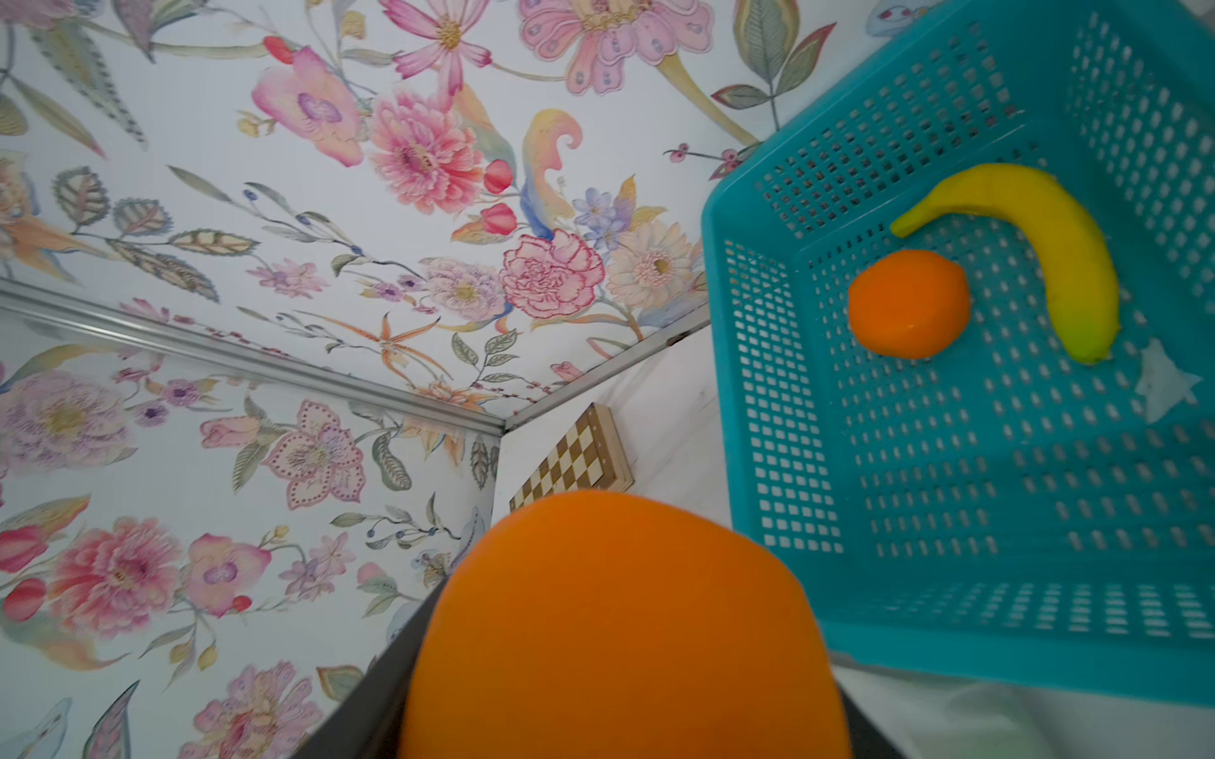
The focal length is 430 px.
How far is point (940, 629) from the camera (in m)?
0.20
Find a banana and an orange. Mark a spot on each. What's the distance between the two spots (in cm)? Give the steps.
Banana: at (1014, 193), depth ≈ 27.6 cm
Orange: at (909, 296), depth ≈ 29.0 cm
Difference across the image ≈ 8.4 cm
Depth difference = 29.0 - 27.6 = 1.4 cm
Total distance = √(difference across the image² + depth difference²) = √(8.4² + 1.4²) = 8.5 cm
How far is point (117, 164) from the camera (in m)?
0.41
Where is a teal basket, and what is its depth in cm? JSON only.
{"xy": [968, 494], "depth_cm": 27.6}
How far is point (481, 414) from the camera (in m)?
0.89
